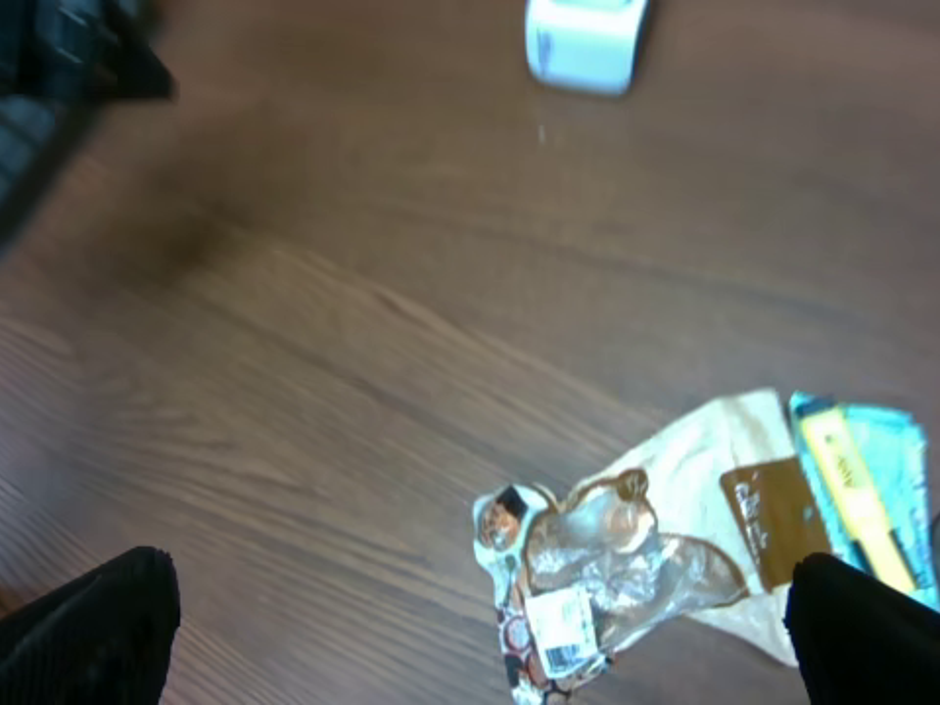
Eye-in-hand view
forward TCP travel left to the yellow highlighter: 26.0 cm
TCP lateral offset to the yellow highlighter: right 20.0 cm
